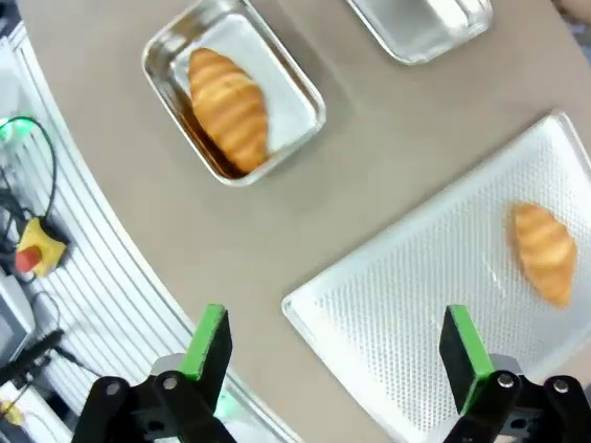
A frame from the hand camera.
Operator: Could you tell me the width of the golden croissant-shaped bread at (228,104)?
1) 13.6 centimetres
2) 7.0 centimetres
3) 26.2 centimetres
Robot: 2
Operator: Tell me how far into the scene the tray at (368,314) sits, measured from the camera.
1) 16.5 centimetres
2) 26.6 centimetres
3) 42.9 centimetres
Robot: 3
